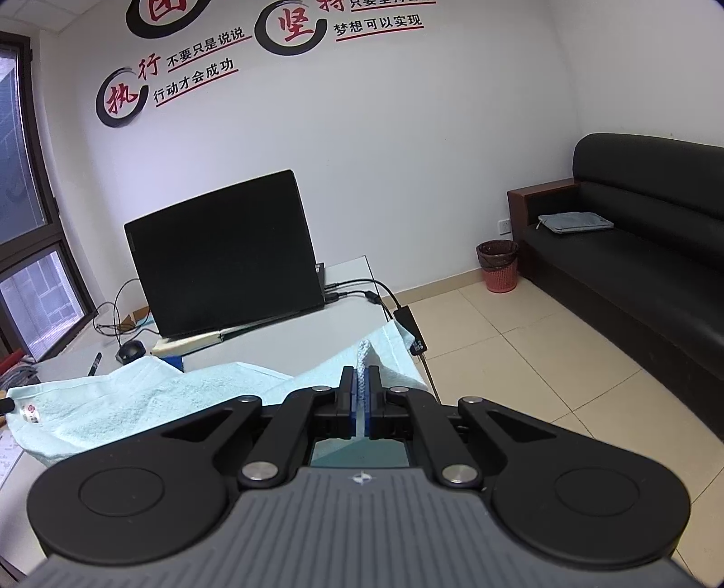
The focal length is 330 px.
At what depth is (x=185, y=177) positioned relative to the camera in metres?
1.619

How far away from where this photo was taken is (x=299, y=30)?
1.395 metres

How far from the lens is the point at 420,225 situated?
190.6 centimetres

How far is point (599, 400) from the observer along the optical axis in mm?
997

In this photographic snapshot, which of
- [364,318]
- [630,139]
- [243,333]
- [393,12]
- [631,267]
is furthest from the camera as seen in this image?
[393,12]

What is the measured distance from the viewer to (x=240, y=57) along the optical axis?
55.63 inches

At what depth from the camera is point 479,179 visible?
1.833 m

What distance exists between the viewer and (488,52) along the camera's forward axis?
1526 millimetres

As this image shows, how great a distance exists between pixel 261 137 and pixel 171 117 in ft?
1.807

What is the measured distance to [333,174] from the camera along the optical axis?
173.6 centimetres

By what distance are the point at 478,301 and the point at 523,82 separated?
1411mm

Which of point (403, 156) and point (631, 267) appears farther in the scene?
point (403, 156)

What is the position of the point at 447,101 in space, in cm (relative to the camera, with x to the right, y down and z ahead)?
(49.8, -107.8, 163.7)

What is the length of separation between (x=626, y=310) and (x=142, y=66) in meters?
2.695

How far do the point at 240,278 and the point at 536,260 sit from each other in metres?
1.673

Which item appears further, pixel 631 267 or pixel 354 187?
pixel 354 187

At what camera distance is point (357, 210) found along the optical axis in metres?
1.827

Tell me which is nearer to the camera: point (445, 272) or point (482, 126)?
point (482, 126)

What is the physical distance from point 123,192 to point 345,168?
4.348 feet

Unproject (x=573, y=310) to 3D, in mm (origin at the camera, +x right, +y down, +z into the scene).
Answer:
(1097, 85, 1476)

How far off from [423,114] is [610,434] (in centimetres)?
175.0

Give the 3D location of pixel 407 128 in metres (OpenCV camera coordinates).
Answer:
(0.266, -0.900, 1.678)

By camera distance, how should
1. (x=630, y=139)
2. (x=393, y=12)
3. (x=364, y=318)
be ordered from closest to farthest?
(x=364, y=318) → (x=630, y=139) → (x=393, y=12)
